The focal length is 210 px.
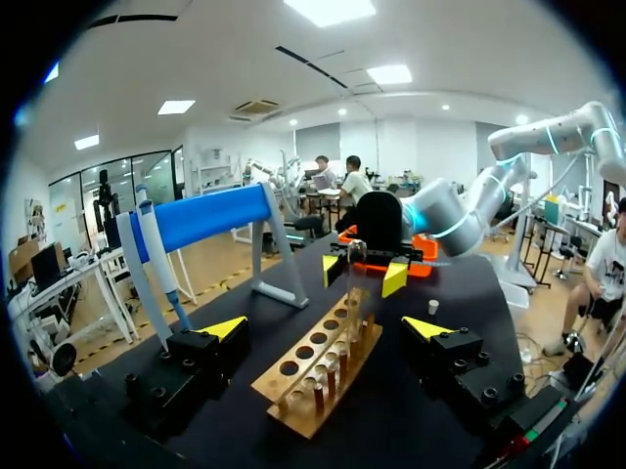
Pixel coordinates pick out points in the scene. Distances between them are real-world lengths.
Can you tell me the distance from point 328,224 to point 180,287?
2.36 metres

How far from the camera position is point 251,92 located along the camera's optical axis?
2685 millimetres

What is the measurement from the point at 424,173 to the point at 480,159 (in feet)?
5.31

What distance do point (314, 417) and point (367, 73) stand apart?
360.2cm

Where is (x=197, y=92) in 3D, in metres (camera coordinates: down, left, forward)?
(-2.346, 1.941, 2.088)

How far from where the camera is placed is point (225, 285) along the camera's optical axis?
2.00 m

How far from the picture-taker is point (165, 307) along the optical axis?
1579 mm

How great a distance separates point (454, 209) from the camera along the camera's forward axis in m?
0.35

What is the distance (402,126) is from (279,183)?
3.59m

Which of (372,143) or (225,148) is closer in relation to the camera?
(225,148)

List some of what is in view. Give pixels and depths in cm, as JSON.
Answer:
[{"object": "rack", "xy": [318, 375], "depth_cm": 26.2}]

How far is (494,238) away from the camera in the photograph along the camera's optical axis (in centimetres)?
286.5

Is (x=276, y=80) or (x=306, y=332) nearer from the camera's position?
(x=306, y=332)

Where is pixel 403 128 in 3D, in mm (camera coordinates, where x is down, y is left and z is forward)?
(-2881, -1979, 4292)

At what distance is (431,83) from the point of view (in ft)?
7.53

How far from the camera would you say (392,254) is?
0.28 meters

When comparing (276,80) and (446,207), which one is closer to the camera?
(446,207)

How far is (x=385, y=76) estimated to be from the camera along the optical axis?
228.6 cm
